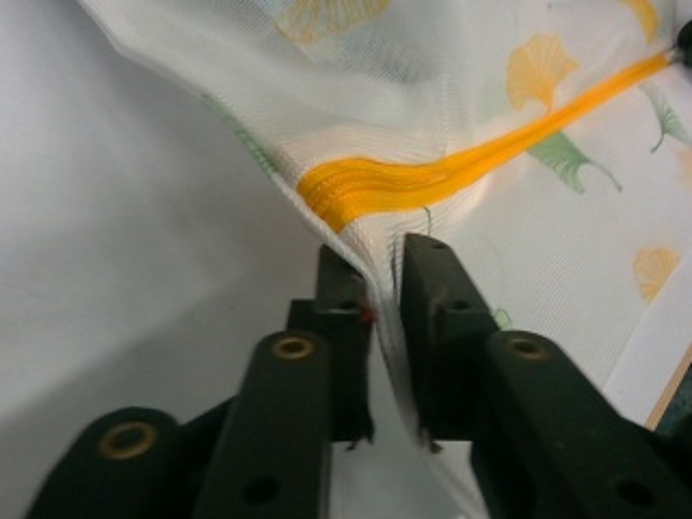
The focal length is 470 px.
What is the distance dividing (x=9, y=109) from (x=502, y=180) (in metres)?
0.18

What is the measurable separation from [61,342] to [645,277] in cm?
23.8

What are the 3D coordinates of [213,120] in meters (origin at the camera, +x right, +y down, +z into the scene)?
(-0.043, -0.045, 0.150)

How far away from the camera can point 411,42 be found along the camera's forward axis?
0.20m

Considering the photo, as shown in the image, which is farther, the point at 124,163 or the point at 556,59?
the point at 556,59

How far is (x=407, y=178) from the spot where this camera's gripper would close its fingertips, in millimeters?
61

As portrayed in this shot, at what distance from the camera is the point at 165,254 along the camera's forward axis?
12.9cm

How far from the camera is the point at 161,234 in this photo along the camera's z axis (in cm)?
13.1

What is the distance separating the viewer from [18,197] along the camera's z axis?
118 mm

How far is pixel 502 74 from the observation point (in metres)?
0.22

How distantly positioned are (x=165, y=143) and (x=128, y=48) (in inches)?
1.04

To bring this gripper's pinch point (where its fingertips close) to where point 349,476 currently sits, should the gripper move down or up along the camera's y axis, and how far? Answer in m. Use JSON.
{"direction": "down", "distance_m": 0.051}

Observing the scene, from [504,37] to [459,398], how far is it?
0.704ft

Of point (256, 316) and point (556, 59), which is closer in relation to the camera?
point (256, 316)

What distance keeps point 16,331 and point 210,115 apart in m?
0.08

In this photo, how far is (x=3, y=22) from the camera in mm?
133

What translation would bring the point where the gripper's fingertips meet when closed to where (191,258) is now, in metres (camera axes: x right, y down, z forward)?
(-0.051, -0.008, 0.019)

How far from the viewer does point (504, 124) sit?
0.21m

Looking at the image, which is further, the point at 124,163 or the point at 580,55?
the point at 580,55

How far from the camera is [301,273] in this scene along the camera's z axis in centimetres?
13.9

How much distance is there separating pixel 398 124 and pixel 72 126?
0.355ft

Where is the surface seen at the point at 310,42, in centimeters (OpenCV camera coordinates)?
(-1.3, -8.1, 17.3)

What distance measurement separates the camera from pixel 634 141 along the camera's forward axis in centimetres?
27.0

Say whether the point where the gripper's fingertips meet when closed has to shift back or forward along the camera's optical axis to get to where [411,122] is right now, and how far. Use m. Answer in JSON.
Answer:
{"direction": "forward", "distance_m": 0.067}

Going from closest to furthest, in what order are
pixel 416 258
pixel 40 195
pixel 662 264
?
pixel 416 258
pixel 40 195
pixel 662 264

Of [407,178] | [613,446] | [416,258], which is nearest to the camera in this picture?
[613,446]

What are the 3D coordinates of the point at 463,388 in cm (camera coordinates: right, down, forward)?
(1.9, 2.1, 7.8)
